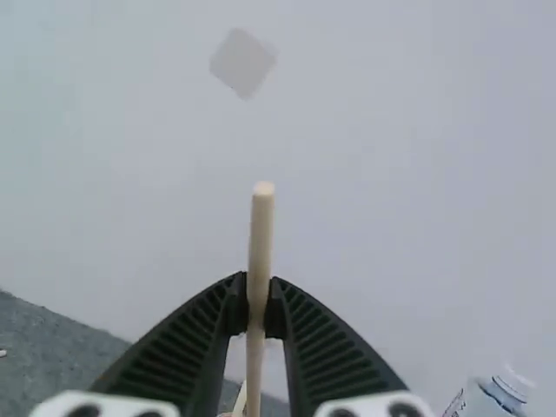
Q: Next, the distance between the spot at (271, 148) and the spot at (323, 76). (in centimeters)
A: I'd say 8.6cm.
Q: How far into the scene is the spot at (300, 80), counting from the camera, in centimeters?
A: It's about 37.5cm away.
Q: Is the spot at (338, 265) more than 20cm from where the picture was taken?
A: Yes.
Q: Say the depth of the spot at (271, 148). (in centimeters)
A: That's 40.5cm.
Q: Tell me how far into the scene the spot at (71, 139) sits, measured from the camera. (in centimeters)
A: Roughly 40.2cm.
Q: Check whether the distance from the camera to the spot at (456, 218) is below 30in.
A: Yes.
